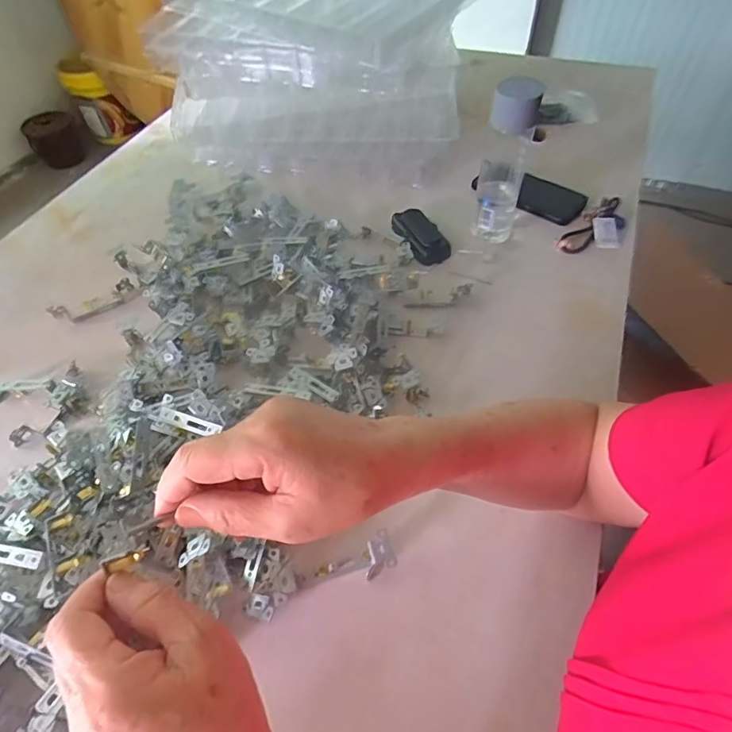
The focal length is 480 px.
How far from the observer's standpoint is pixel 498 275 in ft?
2.146

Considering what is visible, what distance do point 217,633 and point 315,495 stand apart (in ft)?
0.295

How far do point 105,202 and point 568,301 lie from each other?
0.790 meters

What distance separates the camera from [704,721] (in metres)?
0.222

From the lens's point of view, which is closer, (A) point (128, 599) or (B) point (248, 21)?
(A) point (128, 599)

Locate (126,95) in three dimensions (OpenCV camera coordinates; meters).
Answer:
(-1.170, -1.322, 2.325)

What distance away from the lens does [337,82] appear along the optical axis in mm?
721

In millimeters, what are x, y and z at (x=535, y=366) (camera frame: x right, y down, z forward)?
(201, 0, 565)

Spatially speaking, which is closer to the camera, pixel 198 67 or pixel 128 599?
pixel 128 599

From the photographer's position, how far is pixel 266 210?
736 mm

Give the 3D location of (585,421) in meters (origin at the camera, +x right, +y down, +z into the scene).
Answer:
(0.175, 0.045, 0.379)

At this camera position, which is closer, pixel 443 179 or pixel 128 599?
pixel 128 599

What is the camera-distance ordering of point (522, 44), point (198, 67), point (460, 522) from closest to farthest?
point (460, 522) → point (198, 67) → point (522, 44)

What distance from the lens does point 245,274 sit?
625 mm

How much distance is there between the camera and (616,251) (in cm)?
66.3

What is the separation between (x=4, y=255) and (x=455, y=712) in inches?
32.85

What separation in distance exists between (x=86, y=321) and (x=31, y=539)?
0.296m

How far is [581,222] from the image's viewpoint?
0.711m

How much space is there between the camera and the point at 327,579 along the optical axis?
1.383 ft

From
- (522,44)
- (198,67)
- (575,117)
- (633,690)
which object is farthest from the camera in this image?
(522,44)

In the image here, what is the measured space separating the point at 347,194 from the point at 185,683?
700 millimetres

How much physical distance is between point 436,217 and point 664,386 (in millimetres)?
604

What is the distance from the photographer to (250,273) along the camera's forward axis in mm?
625
